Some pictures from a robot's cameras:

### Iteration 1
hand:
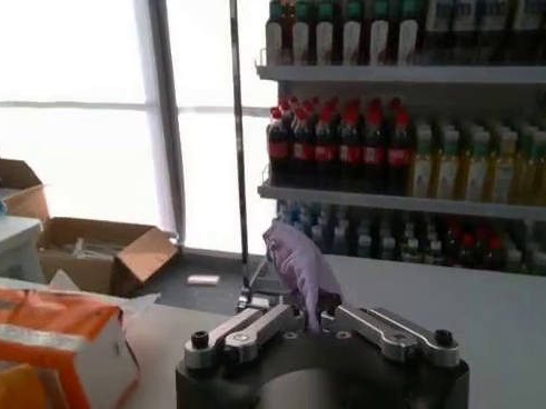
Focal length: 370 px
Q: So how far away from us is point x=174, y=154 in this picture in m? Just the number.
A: 1.92

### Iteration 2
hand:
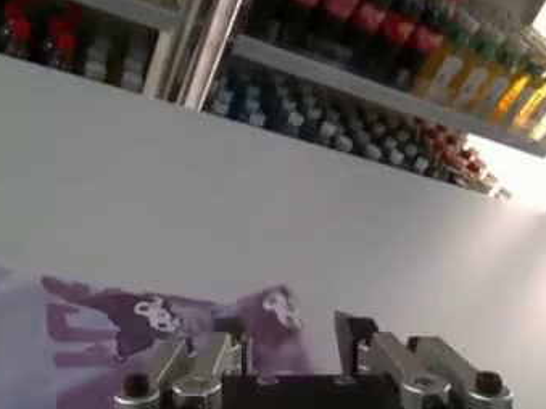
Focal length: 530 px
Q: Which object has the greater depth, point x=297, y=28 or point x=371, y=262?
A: point x=297, y=28
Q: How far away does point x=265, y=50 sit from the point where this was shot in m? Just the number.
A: 1.02
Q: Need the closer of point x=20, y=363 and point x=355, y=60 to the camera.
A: point x=20, y=363
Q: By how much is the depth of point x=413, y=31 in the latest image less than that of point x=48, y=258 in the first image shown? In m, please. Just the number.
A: 0.73
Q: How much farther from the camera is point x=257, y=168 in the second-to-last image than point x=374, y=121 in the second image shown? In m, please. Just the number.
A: 0.35
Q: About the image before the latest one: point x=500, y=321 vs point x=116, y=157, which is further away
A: point x=116, y=157
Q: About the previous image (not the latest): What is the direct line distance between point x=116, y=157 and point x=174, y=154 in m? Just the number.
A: 0.37
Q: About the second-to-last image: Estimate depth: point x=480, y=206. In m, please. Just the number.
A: 1.00
